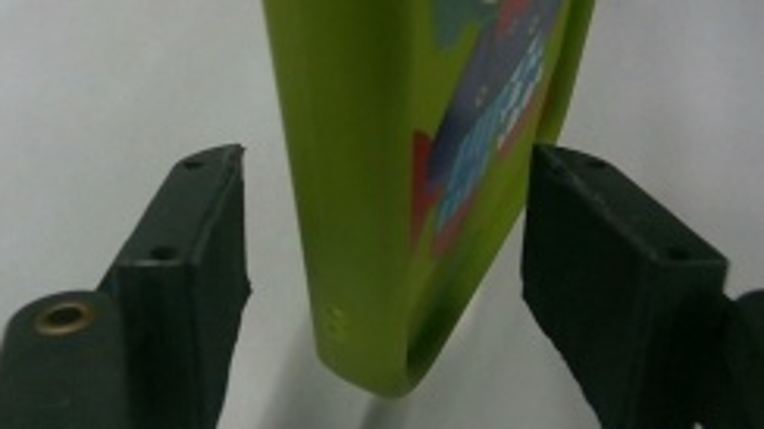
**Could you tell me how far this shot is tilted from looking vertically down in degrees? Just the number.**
34

